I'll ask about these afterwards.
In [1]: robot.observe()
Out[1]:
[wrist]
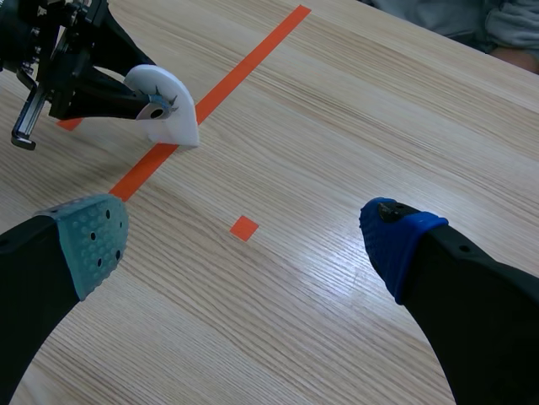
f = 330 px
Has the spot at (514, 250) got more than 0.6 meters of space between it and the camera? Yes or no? No
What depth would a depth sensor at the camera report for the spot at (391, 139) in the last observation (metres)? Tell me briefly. It's 0.367 meters away.
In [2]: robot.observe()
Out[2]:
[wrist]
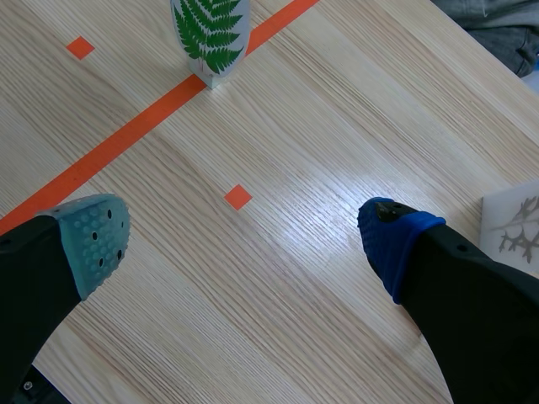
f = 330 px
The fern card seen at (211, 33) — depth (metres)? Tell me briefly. It's about 0.283 meters away.
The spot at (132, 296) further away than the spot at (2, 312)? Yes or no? Yes
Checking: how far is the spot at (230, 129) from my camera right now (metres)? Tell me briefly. It's roughly 0.337 meters from the lens.
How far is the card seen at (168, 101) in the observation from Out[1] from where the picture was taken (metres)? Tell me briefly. Roughly 0.288 meters.
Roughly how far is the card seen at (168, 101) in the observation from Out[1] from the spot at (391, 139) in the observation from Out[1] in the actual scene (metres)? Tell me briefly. Estimated: 0.239 meters.
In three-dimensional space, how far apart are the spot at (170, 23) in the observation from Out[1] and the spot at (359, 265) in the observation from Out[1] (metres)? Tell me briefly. Just about 0.383 meters.
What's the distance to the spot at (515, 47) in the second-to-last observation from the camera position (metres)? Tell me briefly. Roughly 0.533 meters.
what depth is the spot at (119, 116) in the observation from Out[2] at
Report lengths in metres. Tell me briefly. 0.316 meters or so.
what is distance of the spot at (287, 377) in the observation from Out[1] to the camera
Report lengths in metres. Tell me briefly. It's about 0.249 meters away.
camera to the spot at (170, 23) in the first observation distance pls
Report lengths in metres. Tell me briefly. The camera is 0.428 meters from the spot at (170, 23) in the first observation.
